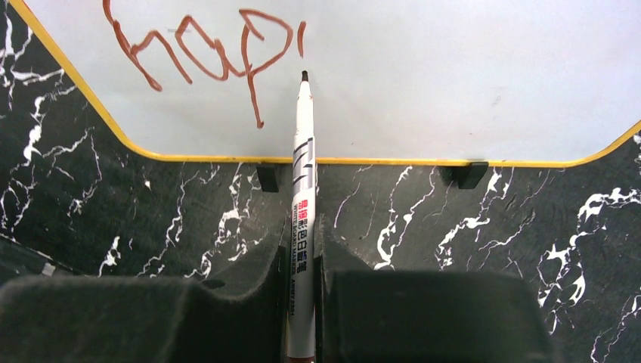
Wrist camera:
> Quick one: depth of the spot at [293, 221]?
135 mm
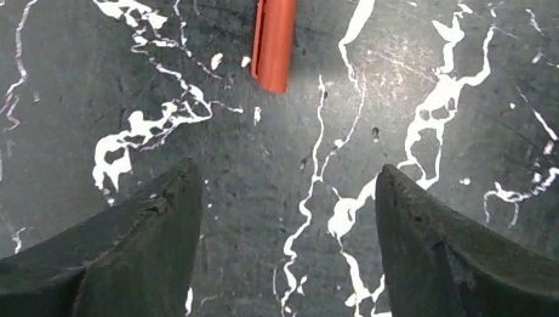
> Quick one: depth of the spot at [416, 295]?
94 mm
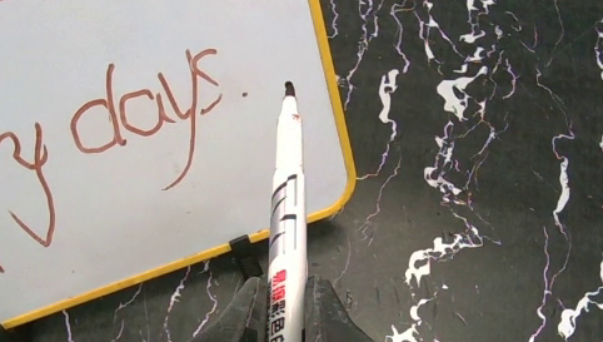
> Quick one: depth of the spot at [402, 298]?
362 mm
